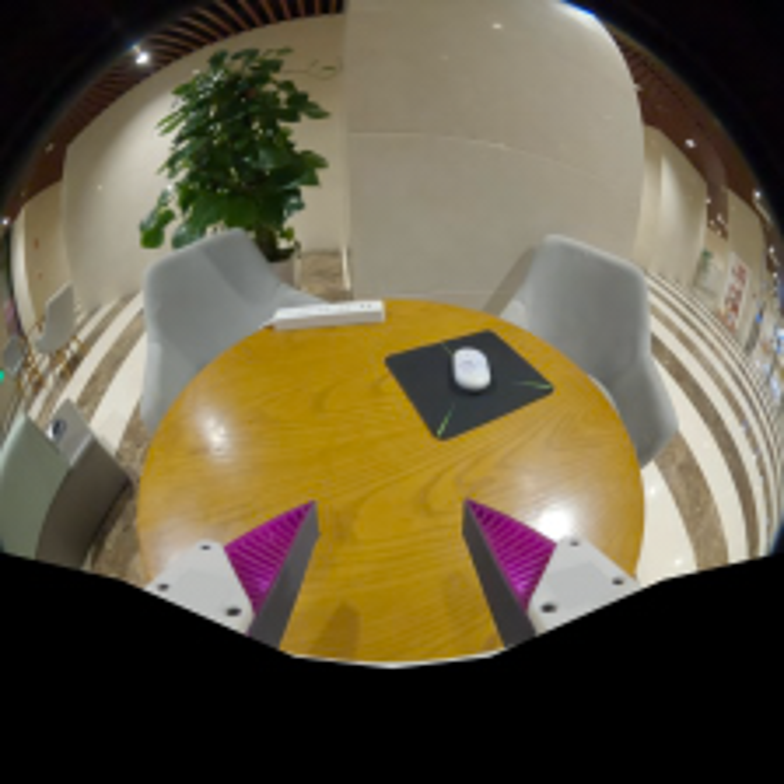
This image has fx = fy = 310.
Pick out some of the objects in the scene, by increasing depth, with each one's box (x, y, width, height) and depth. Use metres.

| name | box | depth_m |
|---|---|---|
| white computer mouse | [452, 346, 38, 46] | 0.492 |
| black mouse pad | [385, 329, 168, 112] | 0.514 |
| white power strip | [270, 301, 115, 28] | 0.620 |
| gray chair | [500, 234, 179, 232] | 0.948 |
| gray chair | [140, 231, 182, 203] | 0.976 |

